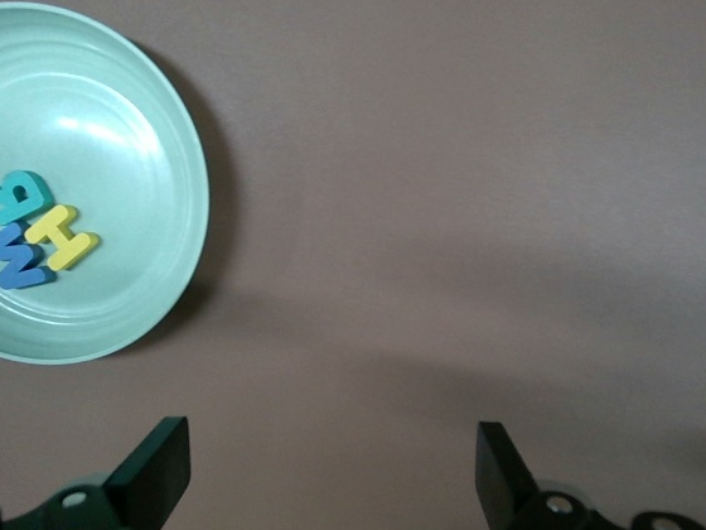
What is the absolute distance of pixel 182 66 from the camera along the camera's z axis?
28.5cm

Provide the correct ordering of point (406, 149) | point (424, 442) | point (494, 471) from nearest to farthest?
point (494, 471) < point (406, 149) < point (424, 442)

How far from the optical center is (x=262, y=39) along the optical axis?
0.919 ft

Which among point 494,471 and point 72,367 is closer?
point 494,471

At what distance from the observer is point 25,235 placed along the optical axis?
293 mm

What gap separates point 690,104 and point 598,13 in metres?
0.075

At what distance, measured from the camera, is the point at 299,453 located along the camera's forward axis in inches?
12.54

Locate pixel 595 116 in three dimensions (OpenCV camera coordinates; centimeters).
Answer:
(14.1, -8.6, 27.7)

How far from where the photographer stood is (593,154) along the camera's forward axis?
28.0 centimetres

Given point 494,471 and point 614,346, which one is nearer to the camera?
point 494,471

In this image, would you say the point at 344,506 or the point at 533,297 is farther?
the point at 344,506

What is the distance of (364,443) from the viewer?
315 millimetres

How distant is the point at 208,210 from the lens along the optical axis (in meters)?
0.269

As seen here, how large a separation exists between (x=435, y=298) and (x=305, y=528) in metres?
0.178

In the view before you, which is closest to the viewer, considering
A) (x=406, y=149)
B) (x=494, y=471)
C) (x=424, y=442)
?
(x=494, y=471)

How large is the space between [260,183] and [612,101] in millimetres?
210

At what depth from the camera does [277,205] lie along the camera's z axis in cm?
29.4

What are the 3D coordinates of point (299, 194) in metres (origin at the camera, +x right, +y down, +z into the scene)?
(-0.032, -0.042, 0.293)

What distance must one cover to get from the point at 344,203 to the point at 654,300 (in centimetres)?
19.8

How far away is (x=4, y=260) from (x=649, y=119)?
0.393 metres

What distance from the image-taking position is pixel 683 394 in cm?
30.0

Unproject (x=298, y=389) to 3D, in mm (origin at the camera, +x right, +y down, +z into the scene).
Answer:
(-35, 79, 312)

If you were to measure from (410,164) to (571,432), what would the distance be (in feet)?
0.648
